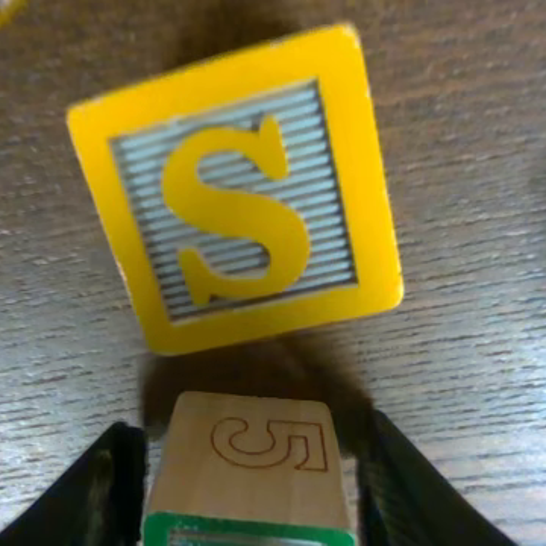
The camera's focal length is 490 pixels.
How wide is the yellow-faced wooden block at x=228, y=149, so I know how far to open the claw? 3.2 centimetres
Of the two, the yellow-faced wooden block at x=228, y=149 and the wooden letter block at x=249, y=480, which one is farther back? the wooden letter block
